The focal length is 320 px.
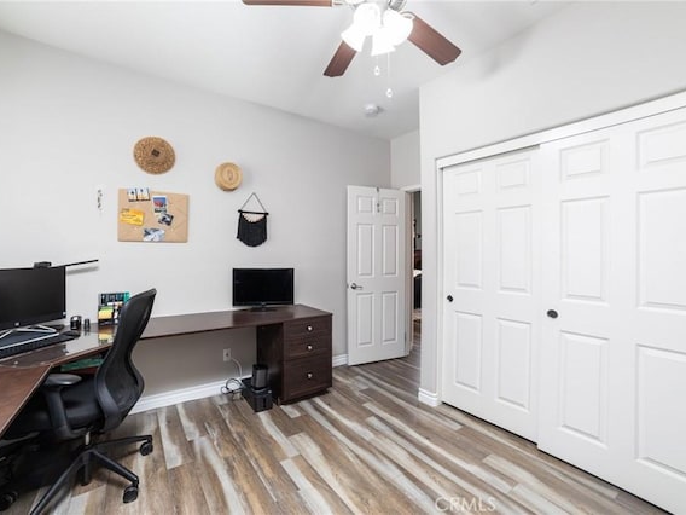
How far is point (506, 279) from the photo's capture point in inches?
92.5

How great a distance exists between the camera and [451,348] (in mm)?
2704

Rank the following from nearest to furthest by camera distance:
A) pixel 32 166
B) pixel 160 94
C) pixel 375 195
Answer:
pixel 32 166, pixel 160 94, pixel 375 195

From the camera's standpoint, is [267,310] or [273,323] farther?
[267,310]

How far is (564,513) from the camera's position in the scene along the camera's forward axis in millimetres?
1622

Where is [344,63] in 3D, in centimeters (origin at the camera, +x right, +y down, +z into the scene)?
(1, -114, 188)

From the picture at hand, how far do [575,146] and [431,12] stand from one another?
1213 mm

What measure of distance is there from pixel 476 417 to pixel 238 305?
88.3 inches

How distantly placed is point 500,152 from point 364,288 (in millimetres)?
2012

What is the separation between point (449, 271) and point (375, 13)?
1.91m

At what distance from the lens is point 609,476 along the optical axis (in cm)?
183

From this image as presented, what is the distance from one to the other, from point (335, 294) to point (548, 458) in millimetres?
2361

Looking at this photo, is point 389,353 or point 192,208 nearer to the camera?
point 192,208

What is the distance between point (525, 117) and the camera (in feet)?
7.15

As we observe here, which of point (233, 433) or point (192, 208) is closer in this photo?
point (233, 433)

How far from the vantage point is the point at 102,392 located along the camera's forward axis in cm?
165

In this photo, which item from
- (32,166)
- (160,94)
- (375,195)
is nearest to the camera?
(32,166)

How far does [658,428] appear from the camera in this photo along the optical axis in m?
1.68

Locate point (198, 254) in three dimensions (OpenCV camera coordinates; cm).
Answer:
(-131, -3, 288)

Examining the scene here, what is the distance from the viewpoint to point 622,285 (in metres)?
1.79

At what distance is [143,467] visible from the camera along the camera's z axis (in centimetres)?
192

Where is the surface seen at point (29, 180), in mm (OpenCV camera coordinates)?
(-2226, -544, 2235)

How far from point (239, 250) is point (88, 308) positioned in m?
1.25
